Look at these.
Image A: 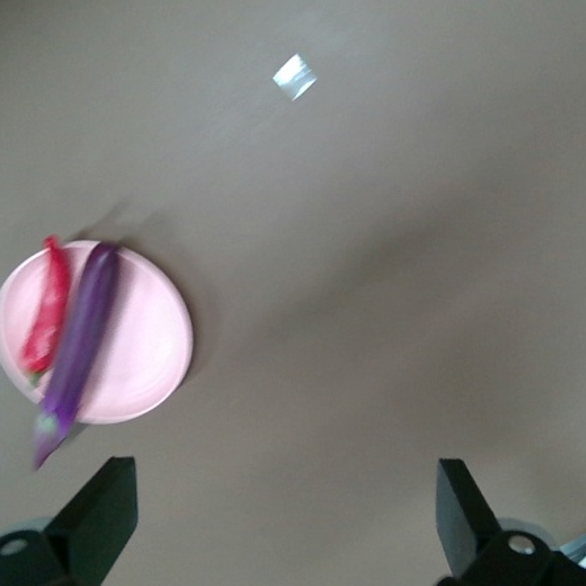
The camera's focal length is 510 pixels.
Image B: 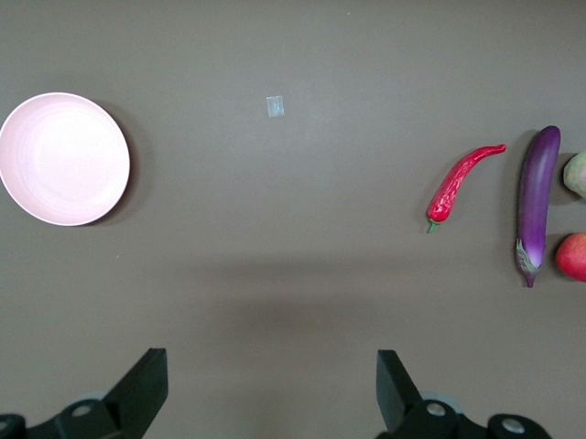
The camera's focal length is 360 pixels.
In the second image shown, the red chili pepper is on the right.
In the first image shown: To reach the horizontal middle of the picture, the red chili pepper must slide right.
